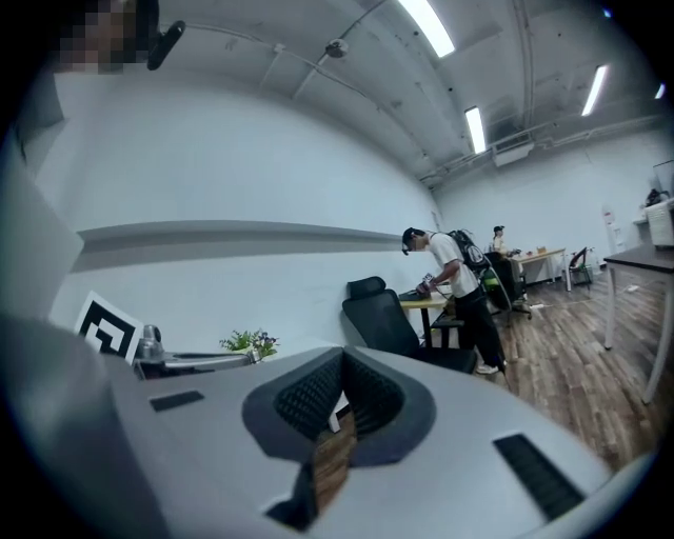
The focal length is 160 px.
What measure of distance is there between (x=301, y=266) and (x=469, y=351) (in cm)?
128.7

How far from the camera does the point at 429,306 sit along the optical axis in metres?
1.310

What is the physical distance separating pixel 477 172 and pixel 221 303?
17.384ft

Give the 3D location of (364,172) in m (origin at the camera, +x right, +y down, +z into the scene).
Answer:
(0.270, -1.128, 1.708)

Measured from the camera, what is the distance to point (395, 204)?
6.587ft

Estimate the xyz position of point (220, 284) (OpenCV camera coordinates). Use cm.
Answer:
(-66.1, 9.4, 74.5)

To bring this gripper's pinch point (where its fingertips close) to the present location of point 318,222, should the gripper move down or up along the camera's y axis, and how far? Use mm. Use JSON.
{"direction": "up", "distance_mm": 367}

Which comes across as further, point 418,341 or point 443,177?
point 443,177

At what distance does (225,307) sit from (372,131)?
2.854m

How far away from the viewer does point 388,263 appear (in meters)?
1.804

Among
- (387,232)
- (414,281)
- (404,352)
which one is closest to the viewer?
(404,352)

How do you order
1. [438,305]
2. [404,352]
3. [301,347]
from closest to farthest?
[301,347] < [404,352] < [438,305]

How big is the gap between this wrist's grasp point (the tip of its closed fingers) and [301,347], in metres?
0.830

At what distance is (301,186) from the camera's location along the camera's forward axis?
105.1cm

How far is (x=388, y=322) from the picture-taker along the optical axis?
1160 millimetres

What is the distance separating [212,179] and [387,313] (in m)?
1.460

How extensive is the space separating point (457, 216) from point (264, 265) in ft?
14.674

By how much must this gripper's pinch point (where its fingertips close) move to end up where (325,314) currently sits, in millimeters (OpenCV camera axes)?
(-111, 290, 1033)

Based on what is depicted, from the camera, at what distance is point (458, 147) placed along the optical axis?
8.150 feet

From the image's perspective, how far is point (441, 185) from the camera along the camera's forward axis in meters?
3.672

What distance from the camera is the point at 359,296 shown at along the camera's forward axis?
1.250 m

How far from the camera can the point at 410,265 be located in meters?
2.173

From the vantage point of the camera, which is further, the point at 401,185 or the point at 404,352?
the point at 401,185

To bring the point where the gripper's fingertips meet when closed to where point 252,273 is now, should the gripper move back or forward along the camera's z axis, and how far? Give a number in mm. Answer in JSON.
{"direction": "forward", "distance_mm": 765}

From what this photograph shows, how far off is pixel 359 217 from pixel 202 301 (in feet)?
4.308

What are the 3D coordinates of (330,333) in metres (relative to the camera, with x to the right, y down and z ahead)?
(-0.087, 0.485, 1.125)

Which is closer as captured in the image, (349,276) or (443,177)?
(349,276)
